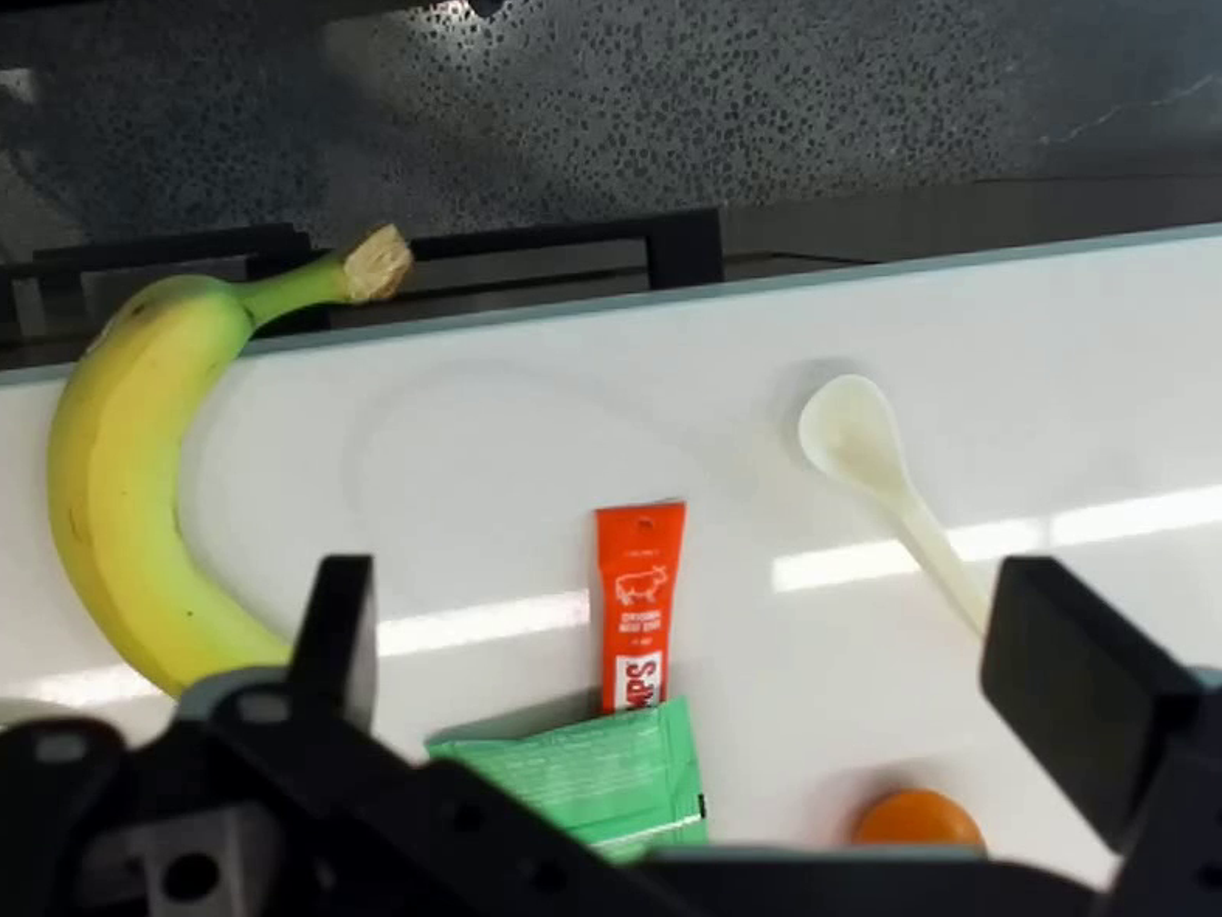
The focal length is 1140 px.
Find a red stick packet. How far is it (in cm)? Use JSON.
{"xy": [636, 593], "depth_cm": 42.9}
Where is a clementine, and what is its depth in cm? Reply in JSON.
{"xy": [915, 821], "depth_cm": 45.9}
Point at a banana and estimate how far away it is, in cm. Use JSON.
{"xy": [113, 498], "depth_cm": 36.5}
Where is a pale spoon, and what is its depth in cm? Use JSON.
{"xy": [856, 436], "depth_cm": 43.3}
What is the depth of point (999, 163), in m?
1.33
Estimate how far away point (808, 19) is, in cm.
125.2
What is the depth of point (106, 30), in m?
1.14
